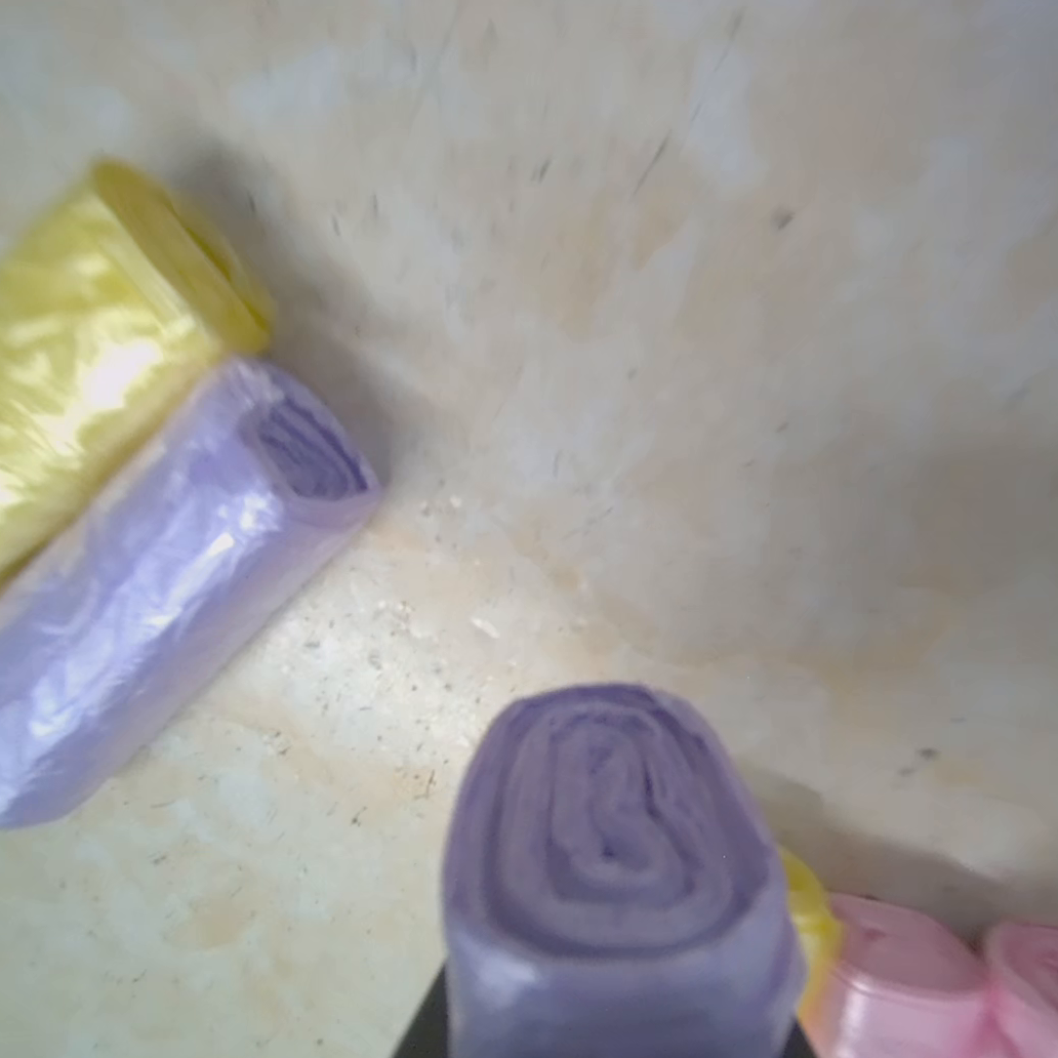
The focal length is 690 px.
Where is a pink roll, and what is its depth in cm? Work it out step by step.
Position in the image: (899, 1017)
Opposite edges: (822, 995), (983, 1023)
Apparent size = √((983 − 822)² + (1023 − 995)²) = 163 px
True size ≈ 3.3 cm
Depth = focal length × true size / apparent size = 690 × 3.3 / 163 = 14.0 cm
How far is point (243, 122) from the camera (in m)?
0.139
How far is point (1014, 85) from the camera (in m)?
0.131
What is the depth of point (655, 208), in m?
0.137
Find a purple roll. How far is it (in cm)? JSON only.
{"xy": [249, 492], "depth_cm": 12.1}
